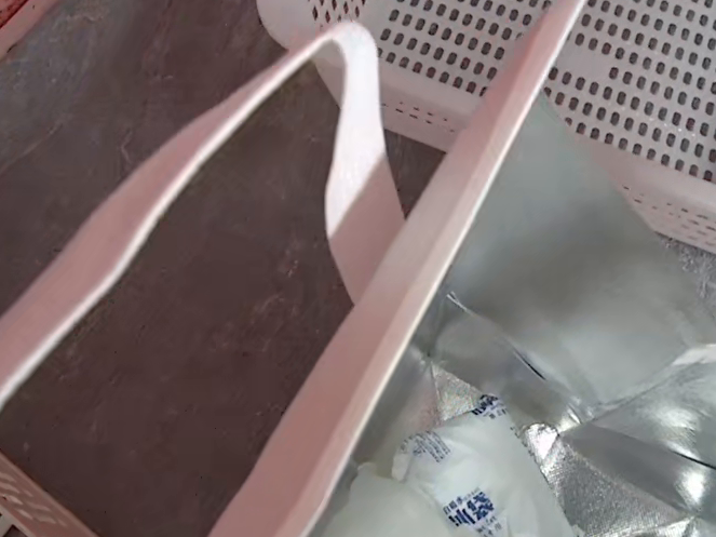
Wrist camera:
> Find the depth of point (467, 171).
148 millimeters
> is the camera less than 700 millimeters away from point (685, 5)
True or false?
true
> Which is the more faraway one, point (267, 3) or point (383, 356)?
point (267, 3)
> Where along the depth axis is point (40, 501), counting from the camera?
367 millimeters
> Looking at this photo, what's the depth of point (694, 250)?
453 millimeters
